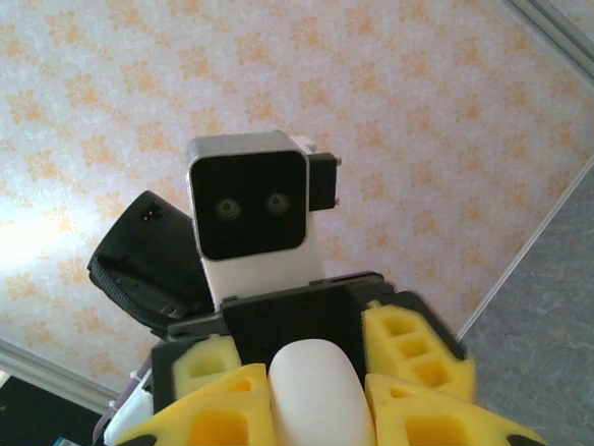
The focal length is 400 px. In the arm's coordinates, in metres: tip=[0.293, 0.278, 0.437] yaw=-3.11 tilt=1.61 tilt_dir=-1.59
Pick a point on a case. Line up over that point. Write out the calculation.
Case: at (313, 428)
Spot straight below the gripper: (331, 390)
Error right in the picture ~ 0.008 m (measured in the arm's xy plane; from this camera angle, the point appears left of the landing spot)
Error up in the picture ~ -0.023 m
Picture right, in the arm's axes = (cos(yaw), sin(yaw)) = (cos(-3.11), sin(-3.11)) = (-1.000, -0.032)
Picture up, in the arm's axes = (-sin(yaw), cos(yaw)) = (0.032, -1.000)
Move = error right * picture right + error up * picture up = 0.008 * (-1.000, -0.032) + (-0.023) * (0.032, -1.000) = (-0.009, 0.023) m
Goal = tip + move = (0.293, 0.278) + (-0.009, 0.023) = (0.284, 0.301) m
Length of the move = sqrt((-0.009)**2 + 0.023**2) = 0.025 m
Lined up before moving (within 0.02 m)? 0.025 >= 0.02, so no
